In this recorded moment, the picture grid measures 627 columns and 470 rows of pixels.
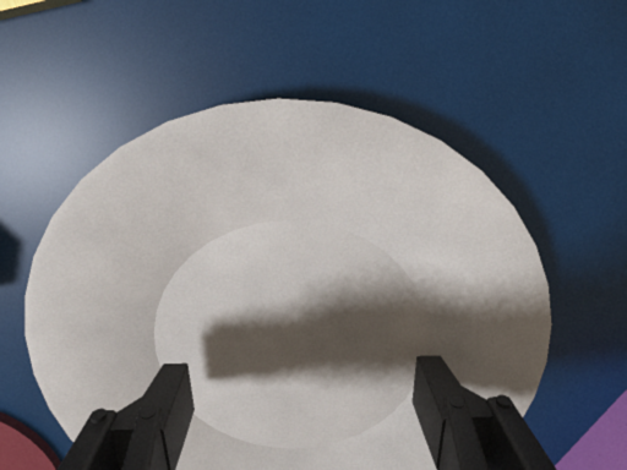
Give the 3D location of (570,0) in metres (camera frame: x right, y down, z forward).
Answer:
(0.079, -0.072, 0.126)

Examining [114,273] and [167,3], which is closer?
[167,3]

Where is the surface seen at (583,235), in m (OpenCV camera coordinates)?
(0.103, 0.000, 0.156)

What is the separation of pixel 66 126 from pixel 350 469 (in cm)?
18.2

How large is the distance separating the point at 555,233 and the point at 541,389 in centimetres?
7.6

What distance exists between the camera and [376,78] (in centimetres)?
13.4

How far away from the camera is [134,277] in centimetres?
15.0

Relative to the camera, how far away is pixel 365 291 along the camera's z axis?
0.159 metres

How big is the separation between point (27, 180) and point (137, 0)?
0.074 m

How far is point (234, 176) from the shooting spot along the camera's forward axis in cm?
13.4

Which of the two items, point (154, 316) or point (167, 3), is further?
point (154, 316)

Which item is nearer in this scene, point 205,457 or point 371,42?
point 371,42

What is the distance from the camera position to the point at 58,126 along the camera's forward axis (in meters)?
0.138

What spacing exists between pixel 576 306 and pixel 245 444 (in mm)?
155

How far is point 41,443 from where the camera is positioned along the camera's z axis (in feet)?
0.619

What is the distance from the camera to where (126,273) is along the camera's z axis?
148 mm

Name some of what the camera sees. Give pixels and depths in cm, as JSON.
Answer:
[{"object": "plate", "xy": [285, 285], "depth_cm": 15.8}]

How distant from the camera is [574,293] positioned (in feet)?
0.542
